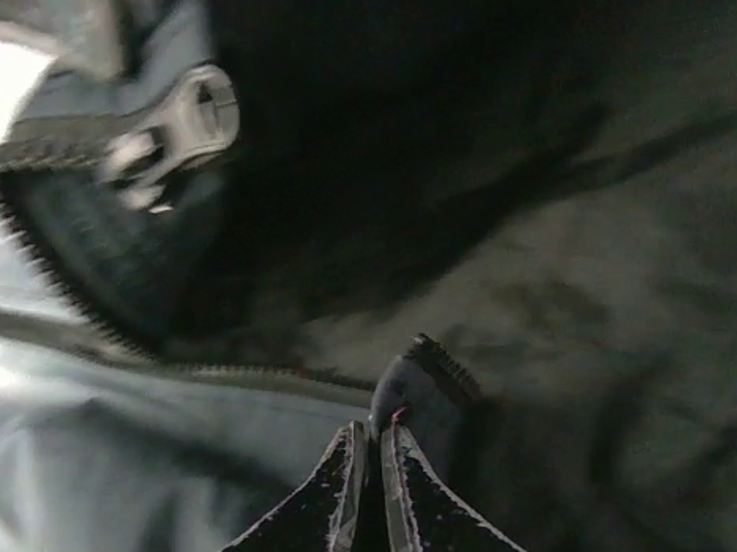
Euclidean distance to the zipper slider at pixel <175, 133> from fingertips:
7.8 centimeters
